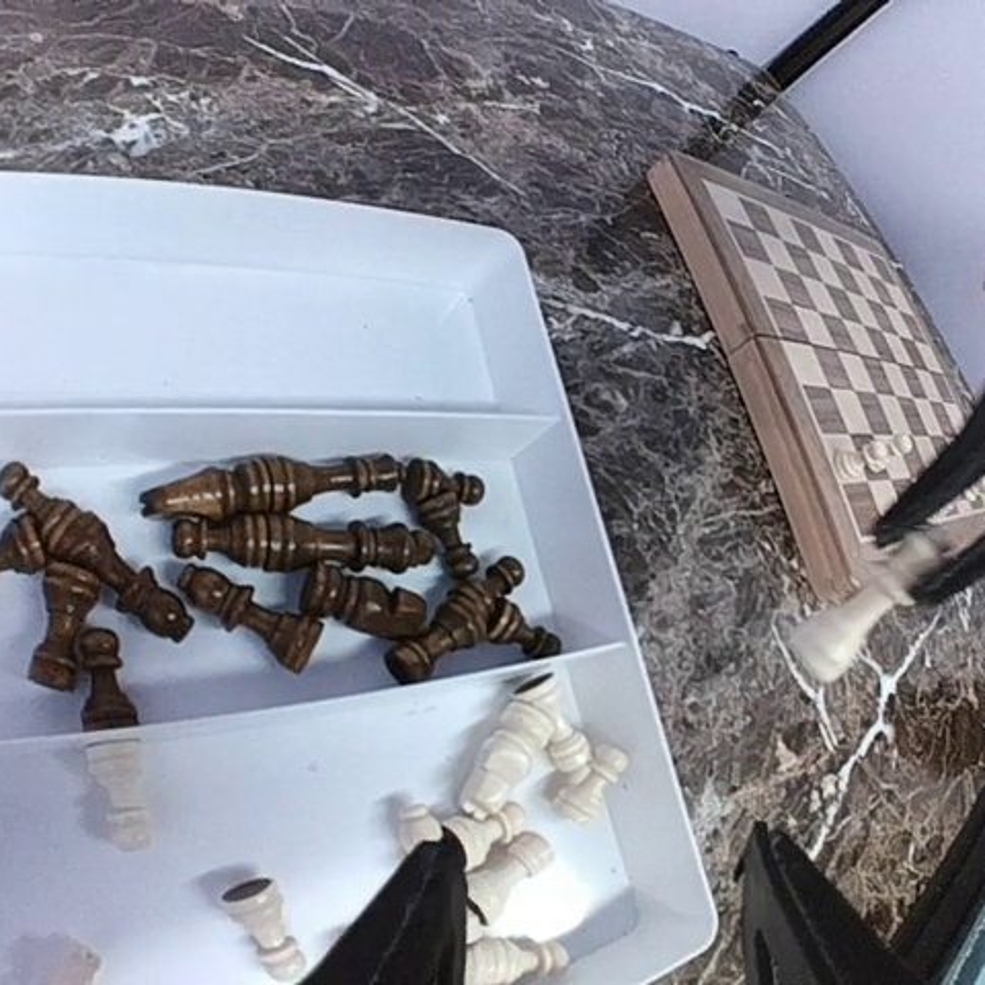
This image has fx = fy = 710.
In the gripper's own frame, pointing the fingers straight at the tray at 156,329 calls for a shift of 144 millimetres left and 57 millimetres up.
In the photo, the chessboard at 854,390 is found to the right of the gripper.
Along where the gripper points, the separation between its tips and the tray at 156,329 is 138 millimetres.
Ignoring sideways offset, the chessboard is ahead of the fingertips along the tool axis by 341 millimetres.
